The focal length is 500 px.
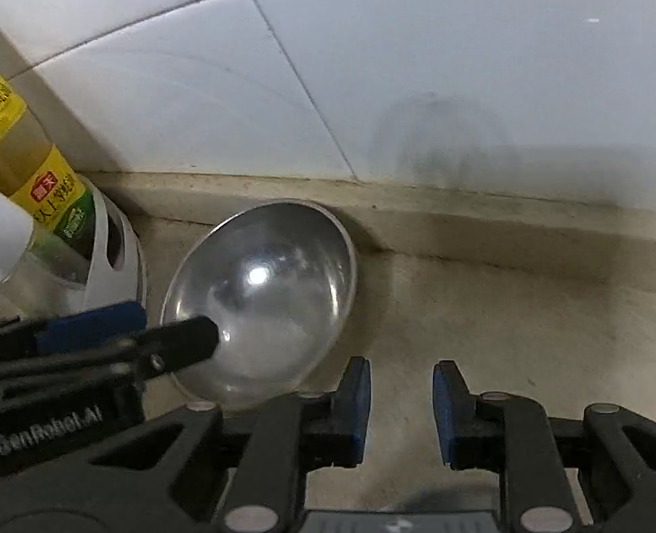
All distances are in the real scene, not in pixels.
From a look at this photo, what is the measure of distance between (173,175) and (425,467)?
0.888 feet

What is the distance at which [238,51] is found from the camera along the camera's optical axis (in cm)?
22.0

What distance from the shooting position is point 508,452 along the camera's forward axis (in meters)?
0.073

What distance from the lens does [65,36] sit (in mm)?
263

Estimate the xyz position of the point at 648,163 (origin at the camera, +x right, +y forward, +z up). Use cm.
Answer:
(12.7, 16.8, 4.1)

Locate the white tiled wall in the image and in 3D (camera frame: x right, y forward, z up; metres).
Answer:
[462, 56], at (0.048, 0.170, 0.078)

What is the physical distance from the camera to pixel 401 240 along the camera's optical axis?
0.276 meters

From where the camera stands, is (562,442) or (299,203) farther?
(299,203)

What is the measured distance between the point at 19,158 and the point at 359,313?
0.829 feet

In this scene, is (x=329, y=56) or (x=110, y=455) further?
(x=329, y=56)

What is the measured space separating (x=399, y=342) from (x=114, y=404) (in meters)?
0.161

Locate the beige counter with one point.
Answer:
[563,319]

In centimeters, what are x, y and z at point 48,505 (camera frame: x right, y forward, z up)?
(-3.9, 5.5, -3.2)

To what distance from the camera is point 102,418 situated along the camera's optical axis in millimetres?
131

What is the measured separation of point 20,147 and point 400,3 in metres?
0.272

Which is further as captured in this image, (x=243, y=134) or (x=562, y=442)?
(x=243, y=134)

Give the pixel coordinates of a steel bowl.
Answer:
(263, 296)

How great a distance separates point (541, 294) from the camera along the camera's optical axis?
23.8 centimetres

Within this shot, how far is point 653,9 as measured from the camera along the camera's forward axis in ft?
0.377

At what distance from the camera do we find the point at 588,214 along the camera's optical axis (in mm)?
203
